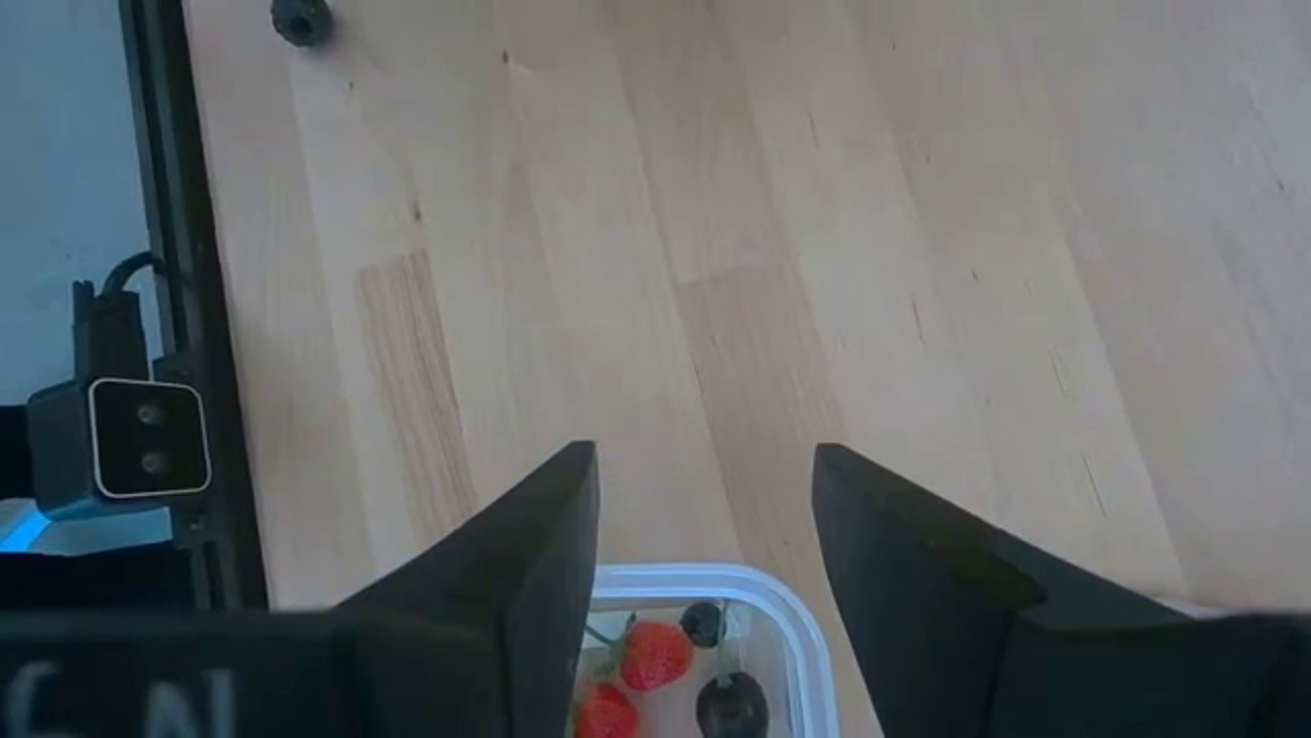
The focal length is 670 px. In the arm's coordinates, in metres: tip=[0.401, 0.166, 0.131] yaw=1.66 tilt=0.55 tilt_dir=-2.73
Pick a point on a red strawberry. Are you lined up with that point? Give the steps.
Red strawberry: pixel (658, 646)
Spot straight below the gripper: (757, 479)
Error right in the picture ≈ -0.034 m
Error up in the picture ≈ -0.057 m
Picture right, in the arm's axes = (cos(yaw), sin(yaw)) = (cos(1.66), sin(1.66)) = (-0.089, 0.996)
Picture up, in the arm's axes = (-sin(yaw), cos(yaw)) = (-0.996, -0.089)
Move = error right · picture right + error up · picture up = -0.034 · (-0.089, 0.996) + (-0.057) · (-0.996, -0.089) = (0.060, -0.029) m
New position = tip + move = (0.401, 0.166) + (0.060, -0.029) = (0.461, 0.137) m
Length of the move = √(0.060² + (-0.029)²) = 0.067 m
Lined up (within 0.02 m)? 0.067 ≥ 0.02, so no
